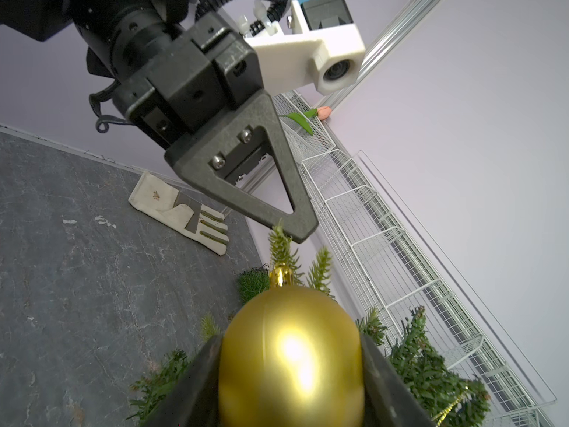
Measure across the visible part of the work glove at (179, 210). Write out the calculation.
Real size ≈ 26.1 cm
Opposite edges: (135, 186), (228, 238)
Size in pixels = sqrt((228 - 135)^2 + (238 - 186)^2) = 107 px
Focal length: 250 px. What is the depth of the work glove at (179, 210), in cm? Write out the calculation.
Distance = focal length * real size / size in pixels = 250 * 26.1 / 107 = 61.0 cm
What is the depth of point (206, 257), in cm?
62.2
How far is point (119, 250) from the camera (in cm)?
46.6
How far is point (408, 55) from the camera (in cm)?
65.2
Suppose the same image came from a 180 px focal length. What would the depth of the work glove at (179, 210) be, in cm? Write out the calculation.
Distance = focal length * real size / size in pixels = 180 * 26.1 / 107 = 43.9 cm
